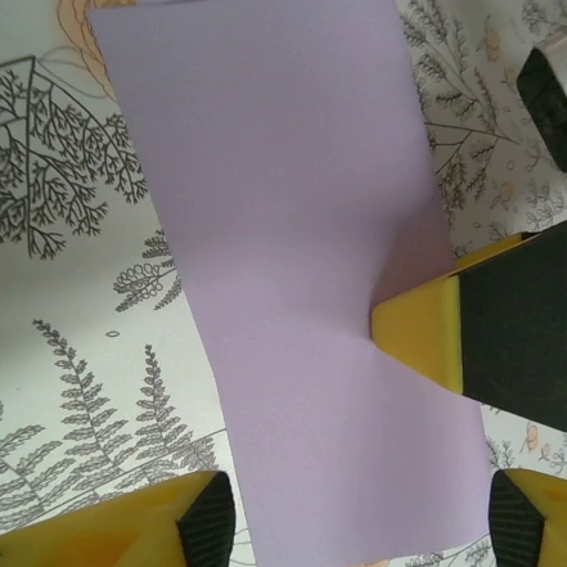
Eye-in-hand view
side offset from the fingertips to the lilac paper @ (274, 116): Left by 0.027 m.
vertical gripper jog to the lilac paper @ (274, 116) in wrist frame: Up by 0.057 m.
